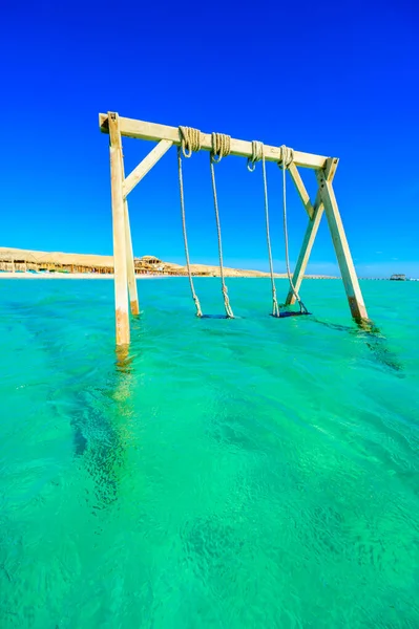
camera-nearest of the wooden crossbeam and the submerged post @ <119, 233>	submerged post
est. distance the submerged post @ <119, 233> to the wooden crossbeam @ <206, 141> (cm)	166
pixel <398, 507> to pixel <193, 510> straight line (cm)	92
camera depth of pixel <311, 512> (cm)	154
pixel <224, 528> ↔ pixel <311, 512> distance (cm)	39
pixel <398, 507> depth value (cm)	157
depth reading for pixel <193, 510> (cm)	154
